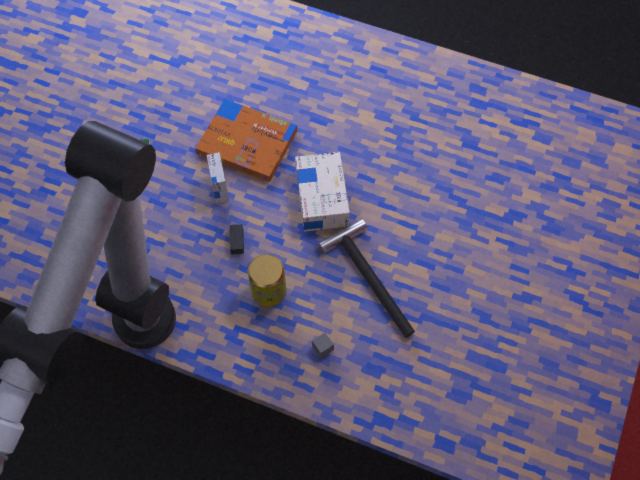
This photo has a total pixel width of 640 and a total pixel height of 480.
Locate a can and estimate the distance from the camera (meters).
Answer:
(267, 280), 1.744 meters

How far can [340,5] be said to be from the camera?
9.935 ft

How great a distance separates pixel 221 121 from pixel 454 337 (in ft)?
2.384

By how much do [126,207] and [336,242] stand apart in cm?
56.8

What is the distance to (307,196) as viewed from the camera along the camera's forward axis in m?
1.882

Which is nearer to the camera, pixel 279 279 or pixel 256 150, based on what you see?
pixel 279 279

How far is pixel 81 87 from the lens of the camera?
2.095m

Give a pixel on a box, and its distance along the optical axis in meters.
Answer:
[247,139], 1.994 meters

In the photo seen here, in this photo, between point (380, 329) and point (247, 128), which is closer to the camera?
point (380, 329)

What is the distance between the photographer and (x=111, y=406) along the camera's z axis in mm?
2398

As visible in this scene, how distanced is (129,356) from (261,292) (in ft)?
2.762

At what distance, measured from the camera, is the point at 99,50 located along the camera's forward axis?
84.42 inches

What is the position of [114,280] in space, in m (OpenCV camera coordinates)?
(-0.379, 0.075, 1.608)

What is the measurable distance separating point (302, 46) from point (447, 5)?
106.0 centimetres

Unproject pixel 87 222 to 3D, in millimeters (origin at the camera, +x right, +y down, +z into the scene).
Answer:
(-366, -28, 1373)

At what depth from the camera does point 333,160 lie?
1922 millimetres

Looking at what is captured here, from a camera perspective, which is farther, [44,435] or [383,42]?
[44,435]

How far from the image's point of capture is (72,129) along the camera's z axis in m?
2.041

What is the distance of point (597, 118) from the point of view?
204.4cm
